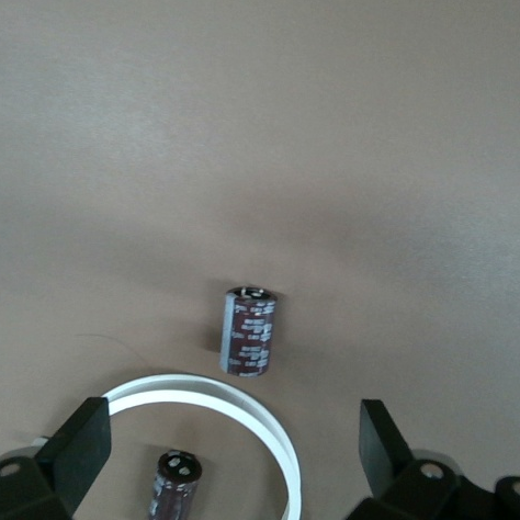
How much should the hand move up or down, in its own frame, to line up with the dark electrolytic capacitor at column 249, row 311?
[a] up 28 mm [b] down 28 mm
[a] up 28 mm
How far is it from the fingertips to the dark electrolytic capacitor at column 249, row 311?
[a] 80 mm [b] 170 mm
[a] 80 mm
